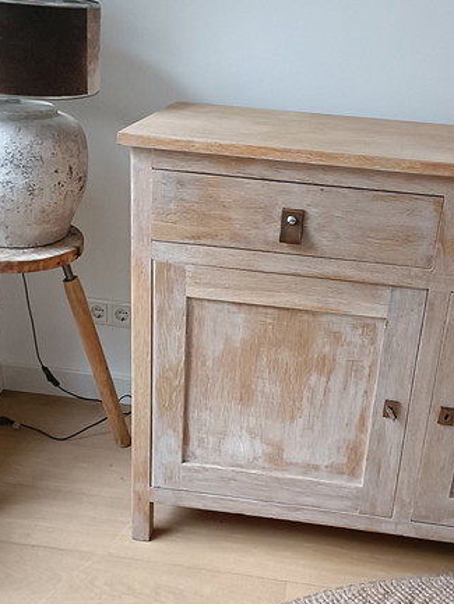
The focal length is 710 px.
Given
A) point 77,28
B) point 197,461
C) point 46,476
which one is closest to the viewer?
point 77,28

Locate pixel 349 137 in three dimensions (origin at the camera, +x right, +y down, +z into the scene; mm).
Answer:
(230, -309, 1315)

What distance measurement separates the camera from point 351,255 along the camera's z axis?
125cm

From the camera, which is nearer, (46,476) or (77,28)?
(77,28)

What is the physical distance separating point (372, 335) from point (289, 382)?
0.19 metres

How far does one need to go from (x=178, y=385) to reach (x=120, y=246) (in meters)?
0.57

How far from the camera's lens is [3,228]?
1.43 meters

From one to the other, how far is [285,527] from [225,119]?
91 cm

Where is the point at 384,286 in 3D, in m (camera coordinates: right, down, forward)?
(0.28, -0.03, 1.27)

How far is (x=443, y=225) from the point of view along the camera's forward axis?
1.20 metres

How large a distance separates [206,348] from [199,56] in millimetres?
706

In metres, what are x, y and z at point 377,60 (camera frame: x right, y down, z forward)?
(0.34, -0.54, 1.56)

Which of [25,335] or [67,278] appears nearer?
[67,278]

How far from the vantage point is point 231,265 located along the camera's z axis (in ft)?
4.25

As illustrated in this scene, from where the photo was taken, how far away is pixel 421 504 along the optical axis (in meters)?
1.43

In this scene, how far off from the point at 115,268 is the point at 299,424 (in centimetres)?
73

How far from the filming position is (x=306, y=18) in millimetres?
1560

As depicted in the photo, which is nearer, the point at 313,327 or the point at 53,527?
the point at 313,327

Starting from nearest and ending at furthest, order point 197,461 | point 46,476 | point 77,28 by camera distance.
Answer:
point 77,28, point 197,461, point 46,476

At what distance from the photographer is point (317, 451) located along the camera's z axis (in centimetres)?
143

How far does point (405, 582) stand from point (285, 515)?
278 millimetres

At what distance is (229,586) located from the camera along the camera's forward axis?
145cm

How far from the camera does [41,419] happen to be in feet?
6.46
